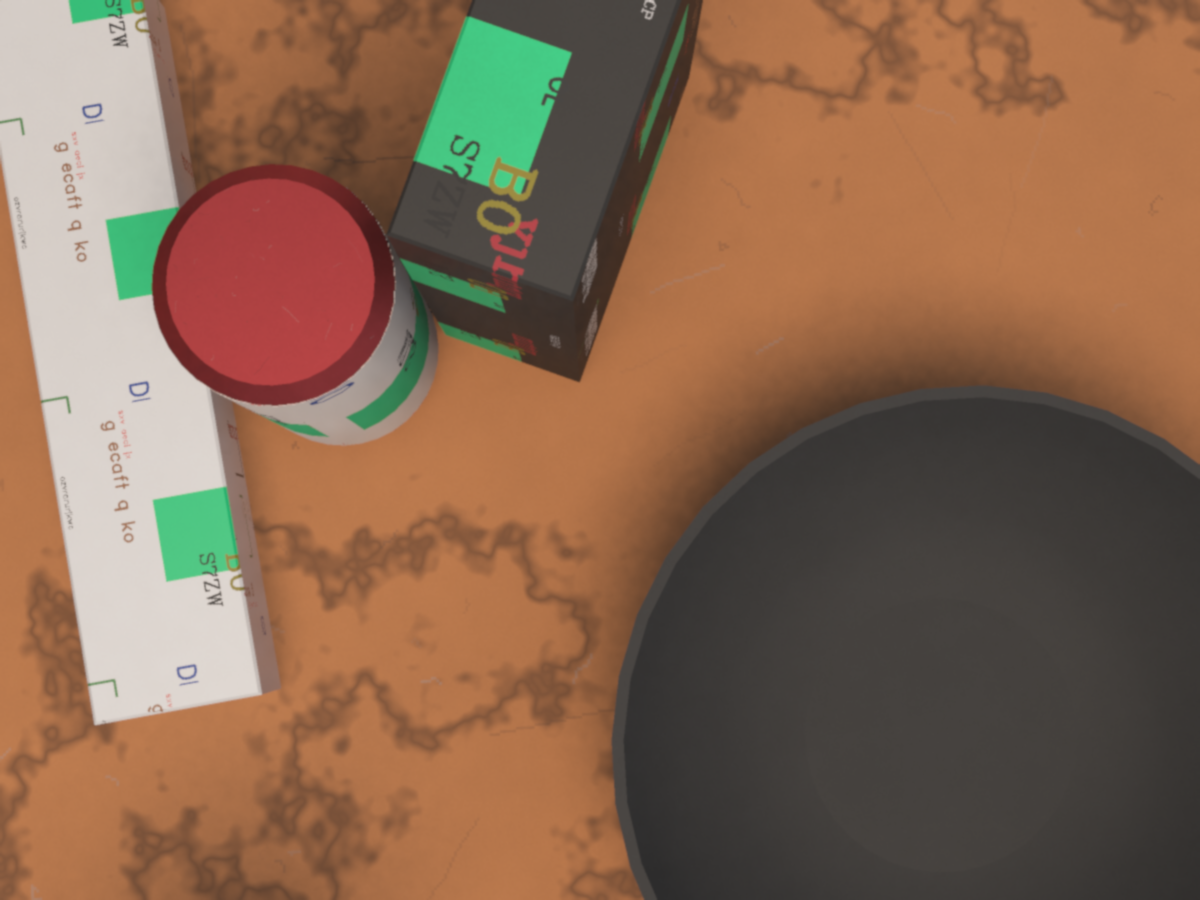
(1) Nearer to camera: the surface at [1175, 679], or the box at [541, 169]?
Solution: Of the surface at [1175, 679] and the box at [541, 169], the camera is closer to the box at [541, 169].
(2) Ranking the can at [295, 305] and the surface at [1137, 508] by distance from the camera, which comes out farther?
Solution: Comparing the surface at [1137, 508] and the can at [295, 305], the more distant object is the surface at [1137, 508].
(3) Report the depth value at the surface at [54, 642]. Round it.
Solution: The z-distance from the camera to the surface at [54, 642] is 58 centimeters.
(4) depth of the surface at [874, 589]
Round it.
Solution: The range from the camera to the surface at [874, 589] is 58 centimeters.
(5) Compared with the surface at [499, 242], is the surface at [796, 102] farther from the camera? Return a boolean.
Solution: true
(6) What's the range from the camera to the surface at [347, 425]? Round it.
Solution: The distance between the lens and the surface at [347, 425] is 53 centimeters.
